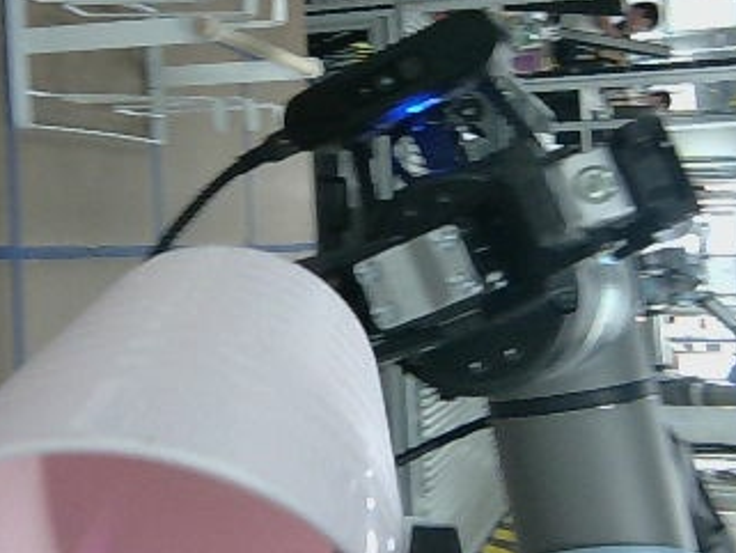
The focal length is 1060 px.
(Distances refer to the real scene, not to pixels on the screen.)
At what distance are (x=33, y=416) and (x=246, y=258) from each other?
0.08 metres

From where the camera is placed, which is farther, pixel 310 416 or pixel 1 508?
pixel 1 508

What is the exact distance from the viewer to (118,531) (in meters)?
0.23

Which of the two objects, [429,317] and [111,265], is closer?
[429,317]

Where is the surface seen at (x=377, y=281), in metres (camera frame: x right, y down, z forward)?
(0.002, 0.001, 0.303)

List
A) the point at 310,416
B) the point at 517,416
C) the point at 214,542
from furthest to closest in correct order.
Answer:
1. the point at 517,416
2. the point at 214,542
3. the point at 310,416

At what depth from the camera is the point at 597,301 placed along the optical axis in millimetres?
367

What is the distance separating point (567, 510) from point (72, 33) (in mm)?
573

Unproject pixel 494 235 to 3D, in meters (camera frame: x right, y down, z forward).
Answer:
(0.035, -0.012, 0.298)

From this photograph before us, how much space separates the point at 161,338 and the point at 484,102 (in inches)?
9.10

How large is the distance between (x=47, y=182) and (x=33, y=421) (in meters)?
0.75

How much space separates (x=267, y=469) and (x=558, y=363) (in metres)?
0.24

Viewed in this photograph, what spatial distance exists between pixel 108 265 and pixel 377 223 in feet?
2.15

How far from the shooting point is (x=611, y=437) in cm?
43.6

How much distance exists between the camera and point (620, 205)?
0.27 metres

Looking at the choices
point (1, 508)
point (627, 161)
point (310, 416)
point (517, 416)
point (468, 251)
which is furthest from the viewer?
point (517, 416)

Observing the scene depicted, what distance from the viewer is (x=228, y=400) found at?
0.16 m

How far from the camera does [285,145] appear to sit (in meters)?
0.39

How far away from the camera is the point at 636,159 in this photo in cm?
27.1

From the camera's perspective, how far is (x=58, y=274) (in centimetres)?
87.3

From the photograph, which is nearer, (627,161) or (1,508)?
(1,508)

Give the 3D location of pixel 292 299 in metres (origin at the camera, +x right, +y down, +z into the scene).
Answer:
(-0.015, 0.004, 0.205)

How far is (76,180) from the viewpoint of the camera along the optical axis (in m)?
0.90
